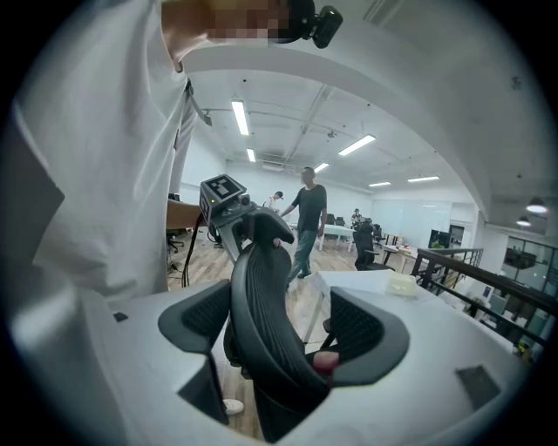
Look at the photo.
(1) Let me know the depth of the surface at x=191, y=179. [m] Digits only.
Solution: 3.40
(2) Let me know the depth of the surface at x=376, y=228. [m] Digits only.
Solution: 5.25
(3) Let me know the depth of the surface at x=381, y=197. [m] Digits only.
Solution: 5.33
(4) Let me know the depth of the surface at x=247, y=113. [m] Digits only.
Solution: 2.68
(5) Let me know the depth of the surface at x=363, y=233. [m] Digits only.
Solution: 2.03
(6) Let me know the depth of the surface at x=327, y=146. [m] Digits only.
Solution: 4.09
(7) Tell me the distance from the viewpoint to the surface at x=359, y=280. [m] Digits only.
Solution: 0.80
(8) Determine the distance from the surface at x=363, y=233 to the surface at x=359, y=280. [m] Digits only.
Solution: 1.51
